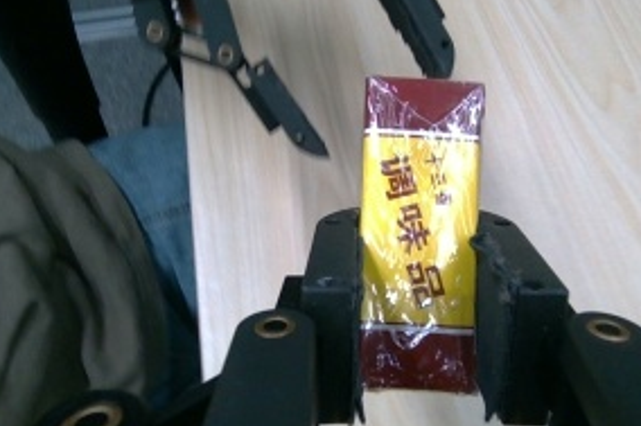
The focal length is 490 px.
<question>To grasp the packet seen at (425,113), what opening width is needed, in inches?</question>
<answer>That'd be about 0.8 inches.</answer>
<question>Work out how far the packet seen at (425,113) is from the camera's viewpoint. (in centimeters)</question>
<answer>Looks like 9.6 centimeters.</answer>
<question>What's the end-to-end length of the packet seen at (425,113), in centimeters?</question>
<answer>Looks like 5.9 centimeters.</answer>
